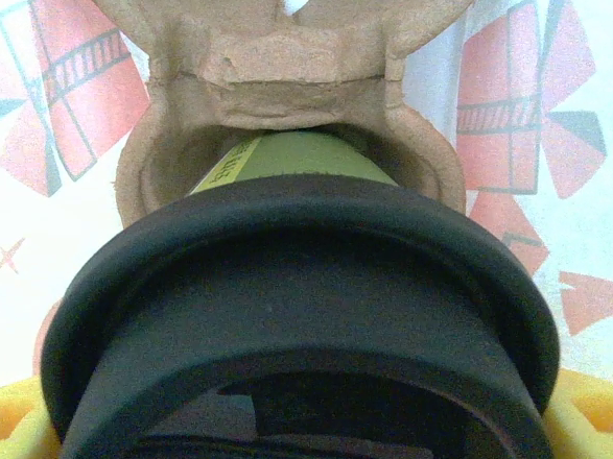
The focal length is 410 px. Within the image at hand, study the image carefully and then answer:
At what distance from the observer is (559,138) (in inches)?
6.02

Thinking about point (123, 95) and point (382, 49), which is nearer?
point (382, 49)

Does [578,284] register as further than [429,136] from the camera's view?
Yes

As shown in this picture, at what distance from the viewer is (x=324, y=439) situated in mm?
63

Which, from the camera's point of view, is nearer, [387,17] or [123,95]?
[387,17]

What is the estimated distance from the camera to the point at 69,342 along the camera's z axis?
0.07 m

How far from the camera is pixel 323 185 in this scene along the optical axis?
0.06m

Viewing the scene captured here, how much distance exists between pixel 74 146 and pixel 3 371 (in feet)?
0.48

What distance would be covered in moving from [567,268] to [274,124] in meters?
0.14

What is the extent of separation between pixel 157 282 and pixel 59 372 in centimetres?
2.5

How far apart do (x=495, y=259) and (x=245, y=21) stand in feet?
0.31

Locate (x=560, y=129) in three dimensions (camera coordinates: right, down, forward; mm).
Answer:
(93, -37, 151)

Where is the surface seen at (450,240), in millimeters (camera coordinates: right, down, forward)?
(21, 2, 62)

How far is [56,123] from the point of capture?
0.504 feet

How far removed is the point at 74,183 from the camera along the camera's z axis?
0.17m

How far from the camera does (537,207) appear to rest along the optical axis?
6.55 inches

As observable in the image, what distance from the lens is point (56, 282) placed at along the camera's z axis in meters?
0.19
